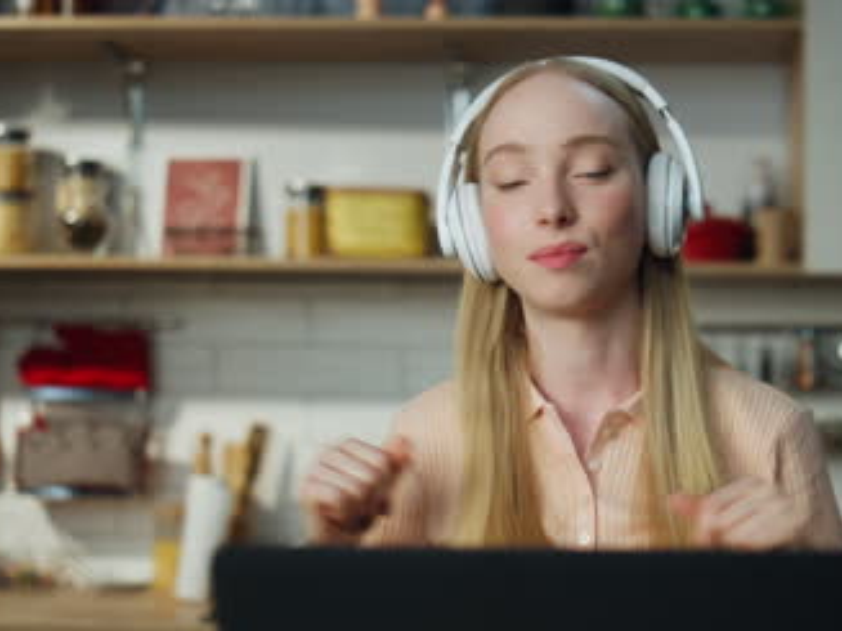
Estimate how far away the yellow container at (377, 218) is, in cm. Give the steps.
Endpoints: (324, 222), (431, 222)
True size ≈ 23.0 cm
Size in pixels = 431 - 324 = 107 px
Focal length ≈ 1310 px
Distance = focal length · true size / size in pixels = 1310 · 23.0 / 107 = 281.6 cm
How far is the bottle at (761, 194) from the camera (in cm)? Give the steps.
Endpoints: (766, 156), (748, 223)
True size ≈ 15.7 cm
Size in pixels = √((766 - 748)² + (223 - 156)²) = 69 px
Distance = focal length · true size / size in pixels = 1310 · 15.7 / 69 = 298.1 cm
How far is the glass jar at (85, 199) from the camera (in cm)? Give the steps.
Endpoints: (82, 159), (82, 252)
True size ≈ 20.8 cm
Size in pixels = 252 - 159 = 93 px
Distance = focal length · true size / size in pixels = 1310 · 20.8 / 93 = 293.0 cm
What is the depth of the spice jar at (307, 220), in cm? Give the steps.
Endpoints: (304, 181), (304, 259)
True size ≈ 17.0 cm
Size in pixels = 259 - 181 = 78 px
Distance = focal length · true size / size in pixels = 1310 · 17.0 / 78 = 285.5 cm
